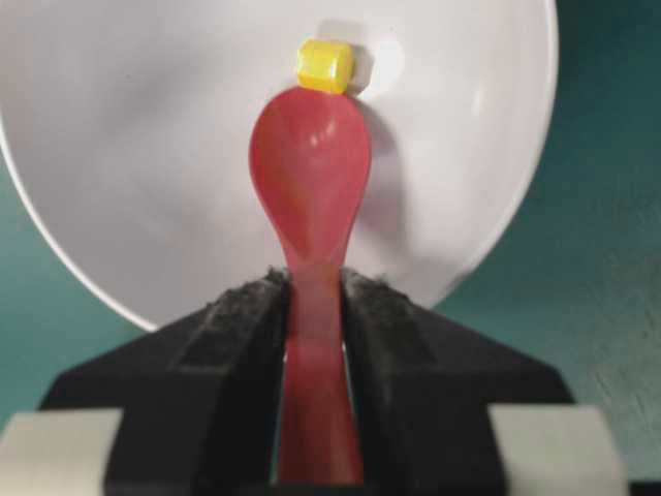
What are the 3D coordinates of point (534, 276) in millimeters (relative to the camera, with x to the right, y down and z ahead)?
(73, 7, 234)

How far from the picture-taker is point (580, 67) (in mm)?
215

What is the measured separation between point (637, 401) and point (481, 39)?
0.454ft

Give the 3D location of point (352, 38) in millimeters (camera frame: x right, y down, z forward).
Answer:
(8, -70, 216)

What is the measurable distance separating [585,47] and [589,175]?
1.61 inches

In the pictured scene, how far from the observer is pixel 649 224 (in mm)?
222

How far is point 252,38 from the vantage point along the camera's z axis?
222 mm

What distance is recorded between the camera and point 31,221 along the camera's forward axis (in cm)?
27.9

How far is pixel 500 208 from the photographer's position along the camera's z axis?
0.168 meters

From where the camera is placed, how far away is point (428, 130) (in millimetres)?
207

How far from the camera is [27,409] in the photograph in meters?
0.304

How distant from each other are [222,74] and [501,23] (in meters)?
0.093

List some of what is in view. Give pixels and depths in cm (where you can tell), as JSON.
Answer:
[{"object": "bowl", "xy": [145, 155], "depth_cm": 21.6}, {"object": "block", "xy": [323, 64], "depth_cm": 20.1}, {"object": "spoon", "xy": [309, 165]}]

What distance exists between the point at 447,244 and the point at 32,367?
0.207m

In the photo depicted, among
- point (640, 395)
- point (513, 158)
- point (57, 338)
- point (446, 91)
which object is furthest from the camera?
point (57, 338)

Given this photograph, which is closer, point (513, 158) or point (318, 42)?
point (513, 158)

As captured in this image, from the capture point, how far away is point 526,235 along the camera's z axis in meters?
0.232

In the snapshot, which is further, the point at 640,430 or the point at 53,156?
the point at 640,430
